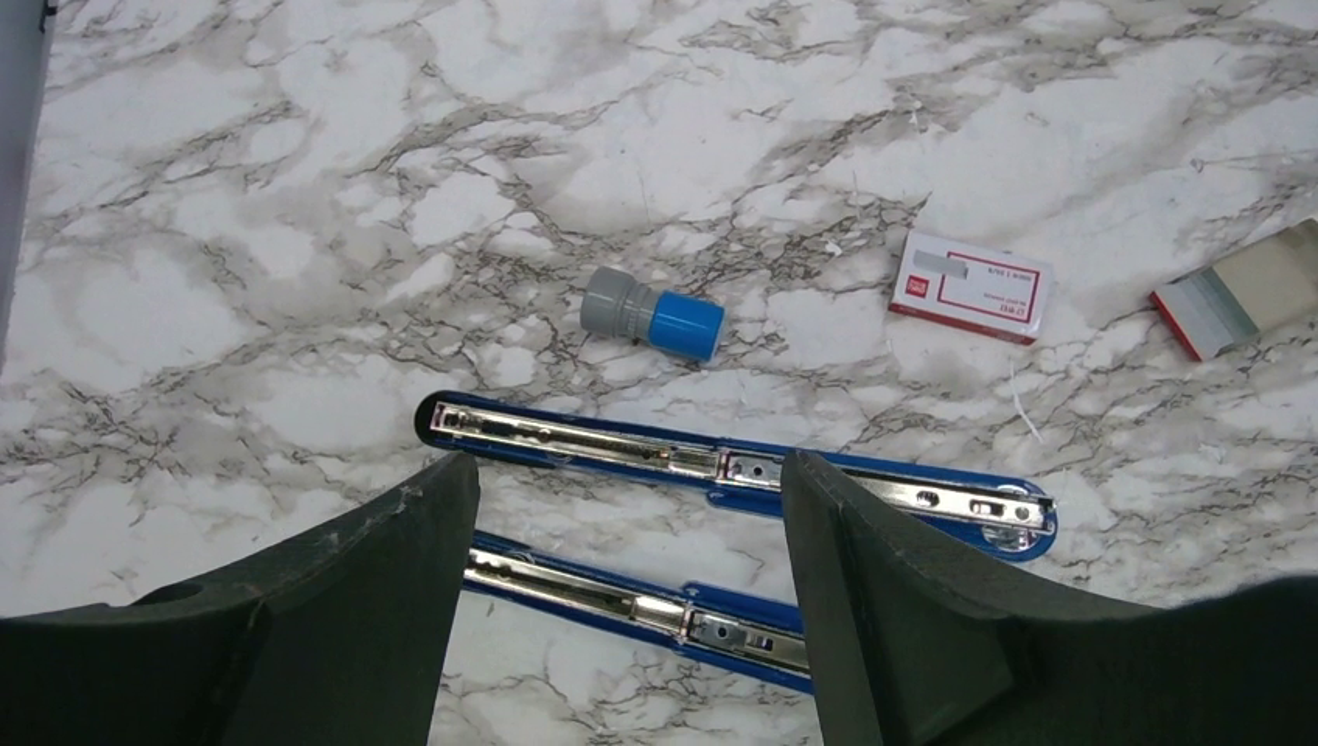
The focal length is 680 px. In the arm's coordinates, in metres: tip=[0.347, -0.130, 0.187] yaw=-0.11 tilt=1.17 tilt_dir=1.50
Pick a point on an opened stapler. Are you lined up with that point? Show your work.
Opened stapler: pixel (731, 463)
Going straight down, the gripper lands at: (680, 529)
Gap right in the picture: about 0.024 m
Gap up in the picture: about 0.026 m
Picture right, in the arm's axes = (cos(yaw), sin(yaw)) = (cos(-0.11), sin(-0.11)) = (0.994, -0.110)
Picture up, in the arm's axes = (-sin(yaw), cos(yaw)) = (0.110, 0.994)
Move = gap right * picture right + gap up * picture up = 0.024 * (0.994, -0.110) + 0.026 * (0.110, 0.994) = (0.027, 0.023) m
New position = tip + move = (0.347, -0.130) + (0.027, 0.023) = (0.374, -0.107) m
Length of the move = sqrt(0.027^2 + 0.023^2) = 0.035 m
Lined up (within 0.02 m)? 0.035 >= 0.02, so no
